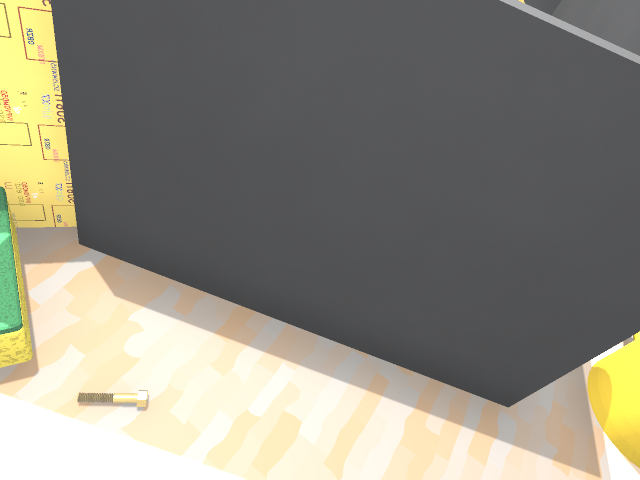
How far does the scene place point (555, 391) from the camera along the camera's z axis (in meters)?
0.34

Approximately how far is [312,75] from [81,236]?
0.627ft

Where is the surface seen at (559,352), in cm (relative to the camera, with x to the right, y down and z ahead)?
(13.4, 6.3, 26.7)

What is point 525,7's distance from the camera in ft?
0.50

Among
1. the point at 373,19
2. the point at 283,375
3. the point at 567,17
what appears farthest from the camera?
the point at 567,17

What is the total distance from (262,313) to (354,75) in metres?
0.18

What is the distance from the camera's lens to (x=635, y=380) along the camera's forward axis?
31.6cm

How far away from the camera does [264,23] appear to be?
0.560 ft

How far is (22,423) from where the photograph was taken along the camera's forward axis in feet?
0.76

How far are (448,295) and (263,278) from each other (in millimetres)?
105

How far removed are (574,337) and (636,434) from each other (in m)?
0.12

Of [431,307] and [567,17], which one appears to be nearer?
[431,307]

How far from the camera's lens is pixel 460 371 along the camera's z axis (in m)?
0.30

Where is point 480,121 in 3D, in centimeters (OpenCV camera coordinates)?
(6.0, -4.4, 17.9)

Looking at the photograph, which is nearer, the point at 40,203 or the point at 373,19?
the point at 373,19

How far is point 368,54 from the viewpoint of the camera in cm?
17.0

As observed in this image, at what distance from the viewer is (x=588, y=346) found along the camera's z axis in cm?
25.8
